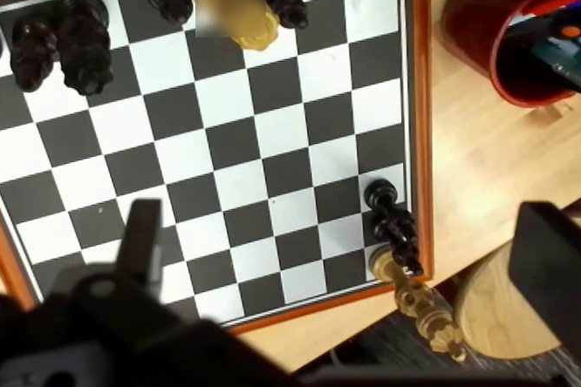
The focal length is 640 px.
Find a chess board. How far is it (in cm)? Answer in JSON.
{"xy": [250, 137], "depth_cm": 49.4}
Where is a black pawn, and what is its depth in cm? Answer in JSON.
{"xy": [393, 226], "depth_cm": 51.8}
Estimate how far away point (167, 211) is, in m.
0.51
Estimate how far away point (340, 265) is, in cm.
57.7
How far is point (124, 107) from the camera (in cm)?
46.3
